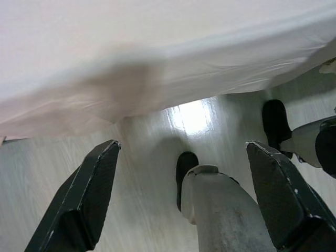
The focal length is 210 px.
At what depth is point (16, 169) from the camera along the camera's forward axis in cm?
66.8

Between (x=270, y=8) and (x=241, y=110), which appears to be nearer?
(x=270, y=8)

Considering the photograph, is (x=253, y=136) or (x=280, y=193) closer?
(x=280, y=193)

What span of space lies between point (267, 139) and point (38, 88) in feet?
2.092

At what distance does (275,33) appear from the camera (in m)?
0.220

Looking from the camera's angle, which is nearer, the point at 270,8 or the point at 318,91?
the point at 270,8

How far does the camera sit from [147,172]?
66.4cm

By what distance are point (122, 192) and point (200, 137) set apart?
29.7cm

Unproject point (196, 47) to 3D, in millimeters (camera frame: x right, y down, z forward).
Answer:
(29, -80, 218)

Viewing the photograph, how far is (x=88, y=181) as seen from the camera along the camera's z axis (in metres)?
0.074

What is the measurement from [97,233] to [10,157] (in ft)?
2.478

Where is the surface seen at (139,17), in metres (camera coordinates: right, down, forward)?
(-0.028, -0.101, 0.200)

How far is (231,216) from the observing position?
187mm

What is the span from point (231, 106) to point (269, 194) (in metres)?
0.600

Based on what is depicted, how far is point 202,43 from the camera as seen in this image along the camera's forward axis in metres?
0.216

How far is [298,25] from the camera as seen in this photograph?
0.216 metres

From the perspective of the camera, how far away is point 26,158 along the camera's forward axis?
26.09 inches
